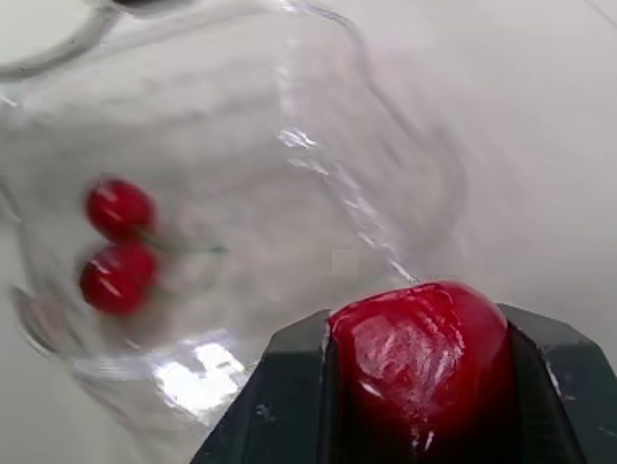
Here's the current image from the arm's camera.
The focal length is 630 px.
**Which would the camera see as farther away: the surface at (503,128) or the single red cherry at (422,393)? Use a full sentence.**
Depth comparison of the surface at (503,128) and the single red cherry at (422,393): the farther is the surface at (503,128).

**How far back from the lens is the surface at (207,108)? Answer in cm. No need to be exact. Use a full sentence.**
The range from the camera to the surface at (207,108) is 35 cm.

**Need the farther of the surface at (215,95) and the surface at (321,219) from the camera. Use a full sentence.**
Of the surface at (215,95) and the surface at (321,219), the more remote from the camera is the surface at (215,95).

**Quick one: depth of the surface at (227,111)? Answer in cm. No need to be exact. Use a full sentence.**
The estimated depth of the surface at (227,111) from the camera is 35 cm.

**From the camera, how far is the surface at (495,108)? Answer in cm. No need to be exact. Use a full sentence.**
In this image, the depth of the surface at (495,108) is roughly 32 cm.

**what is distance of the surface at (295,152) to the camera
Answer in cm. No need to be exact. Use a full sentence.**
The photo places the surface at (295,152) at a depth of 32 cm.

